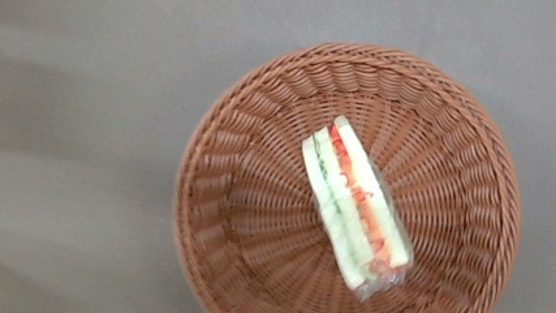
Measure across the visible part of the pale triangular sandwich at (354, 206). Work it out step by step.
Physical size: about 5.3 cm
Edges: (322, 220), (385, 193)
Size in the image = sqrt((385 - 322)^2 + (220 - 193)^2) = 69 px
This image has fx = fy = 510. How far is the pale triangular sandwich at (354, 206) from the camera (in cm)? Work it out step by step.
Distance from the camera = focal length * physical size / size in the image = 510 * 5.3 / 69 = 39.2 cm
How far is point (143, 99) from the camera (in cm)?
47.3
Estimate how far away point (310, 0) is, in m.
0.46
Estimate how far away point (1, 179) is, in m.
0.49
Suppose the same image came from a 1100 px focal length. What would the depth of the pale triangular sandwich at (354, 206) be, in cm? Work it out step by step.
Distance from the camera = focal length * physical size / size in the image = 1100 * 5.3 / 69 = 84.5 cm
